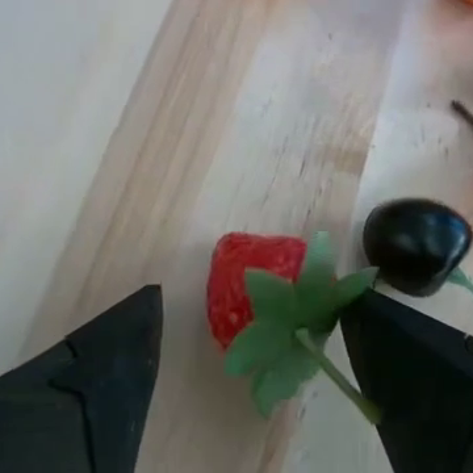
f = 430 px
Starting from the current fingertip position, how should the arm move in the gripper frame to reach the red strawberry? Left: 0.5 centimetres / up: 1.7 centimetres / back: 0.4 centimetres
